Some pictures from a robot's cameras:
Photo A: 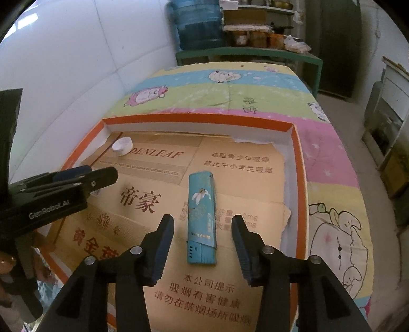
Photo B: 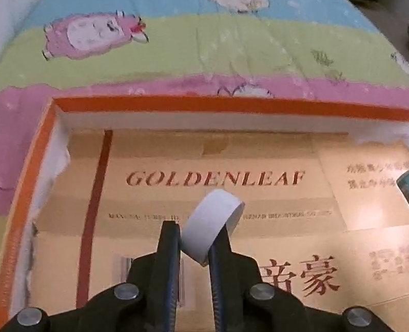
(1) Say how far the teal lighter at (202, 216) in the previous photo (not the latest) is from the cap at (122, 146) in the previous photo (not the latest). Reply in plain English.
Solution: I'd say 15.6 centimetres.
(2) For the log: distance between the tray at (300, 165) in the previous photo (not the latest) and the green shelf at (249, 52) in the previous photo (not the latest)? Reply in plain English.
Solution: My estimate is 81.3 centimetres.
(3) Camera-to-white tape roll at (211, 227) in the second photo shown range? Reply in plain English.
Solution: That's 10.9 centimetres.
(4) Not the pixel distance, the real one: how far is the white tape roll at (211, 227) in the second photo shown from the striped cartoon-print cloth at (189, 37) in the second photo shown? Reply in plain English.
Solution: It's about 25.2 centimetres.
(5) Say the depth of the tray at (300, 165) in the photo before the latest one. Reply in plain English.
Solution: Roughly 13.0 centimetres.
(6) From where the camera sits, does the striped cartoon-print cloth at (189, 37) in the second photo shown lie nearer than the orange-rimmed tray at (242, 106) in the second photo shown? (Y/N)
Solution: N.
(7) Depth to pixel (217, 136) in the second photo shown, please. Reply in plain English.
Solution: It's about 22.0 centimetres away.
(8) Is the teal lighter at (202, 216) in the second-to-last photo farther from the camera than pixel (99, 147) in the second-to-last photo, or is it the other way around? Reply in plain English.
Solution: Pixel (99, 147) in the second-to-last photo lies farther out.
